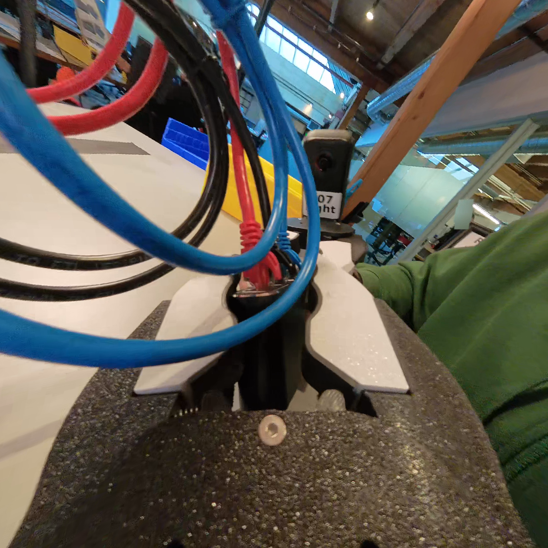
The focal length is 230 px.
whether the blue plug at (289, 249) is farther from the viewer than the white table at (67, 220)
Nope
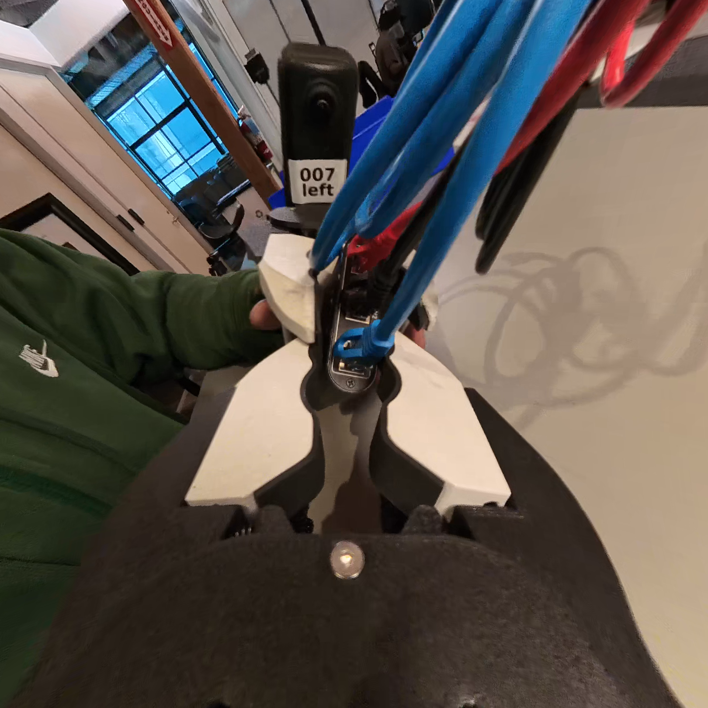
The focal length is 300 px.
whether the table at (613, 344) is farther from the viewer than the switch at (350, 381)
Yep
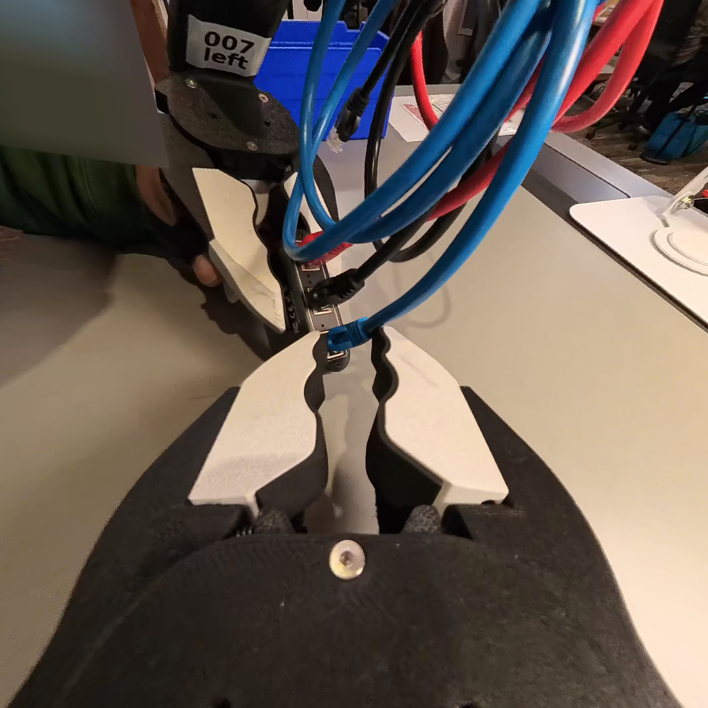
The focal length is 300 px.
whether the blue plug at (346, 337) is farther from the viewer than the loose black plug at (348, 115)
Nope
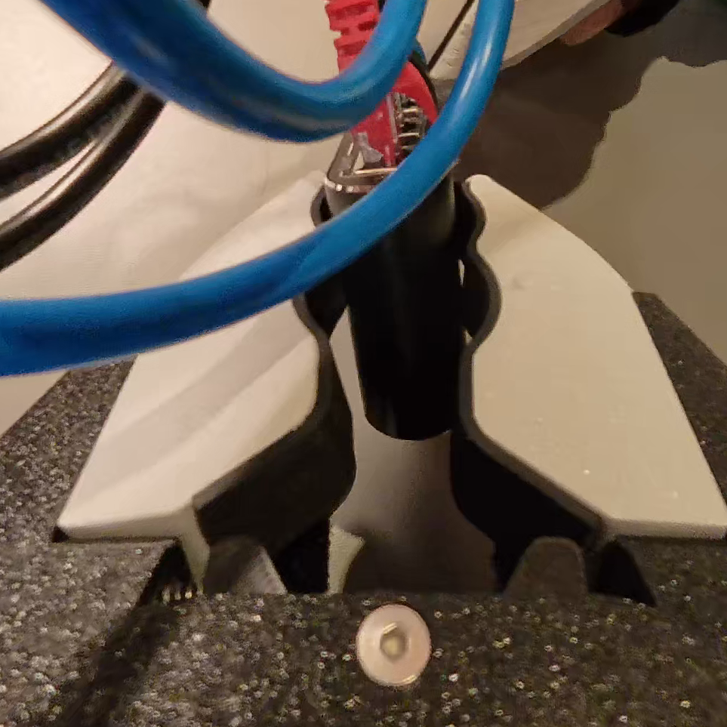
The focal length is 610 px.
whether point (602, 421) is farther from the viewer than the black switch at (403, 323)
Nope
